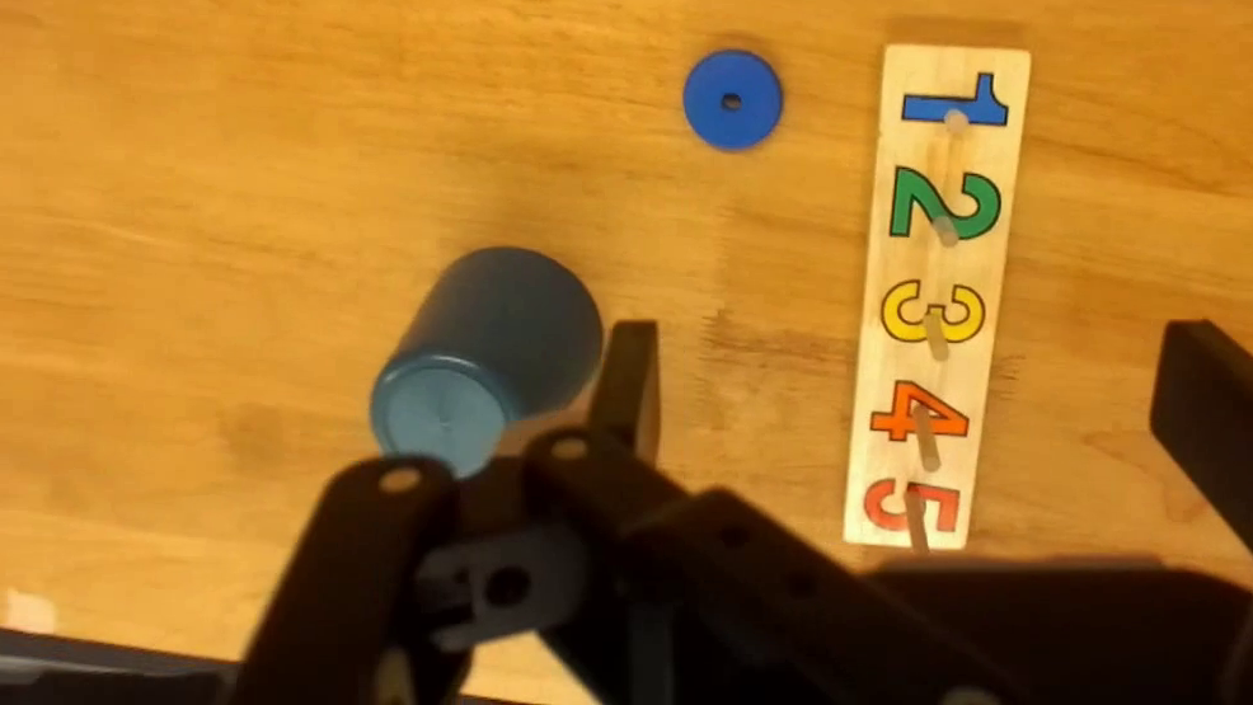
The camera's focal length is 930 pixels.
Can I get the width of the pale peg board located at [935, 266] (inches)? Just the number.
2.2
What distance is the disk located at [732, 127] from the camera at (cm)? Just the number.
36.7
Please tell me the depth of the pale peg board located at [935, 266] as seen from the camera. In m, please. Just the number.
0.378
